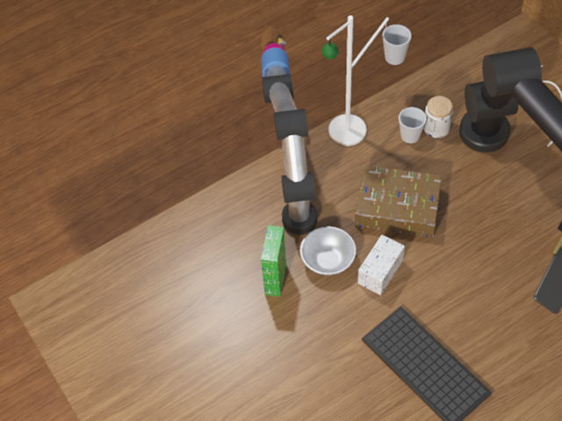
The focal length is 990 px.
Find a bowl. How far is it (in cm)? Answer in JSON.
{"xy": [327, 251], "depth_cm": 252.9}
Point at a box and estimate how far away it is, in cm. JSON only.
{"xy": [381, 264], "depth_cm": 242.3}
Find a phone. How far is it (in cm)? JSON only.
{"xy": [551, 286], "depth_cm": 226.1}
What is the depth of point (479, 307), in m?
2.429
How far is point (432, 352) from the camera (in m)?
2.350
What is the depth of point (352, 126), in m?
2.732
